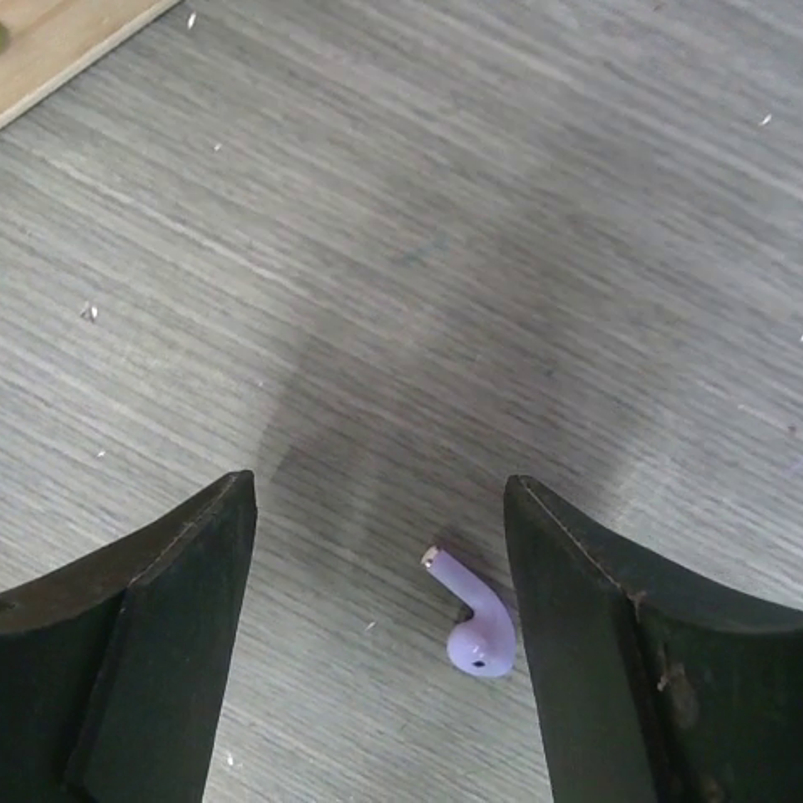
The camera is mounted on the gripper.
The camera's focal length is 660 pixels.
Say how far the tool tip is from the earbud at (x=484, y=639). Give it in millimetres. Tell me briefly. Answer: approx 43 mm
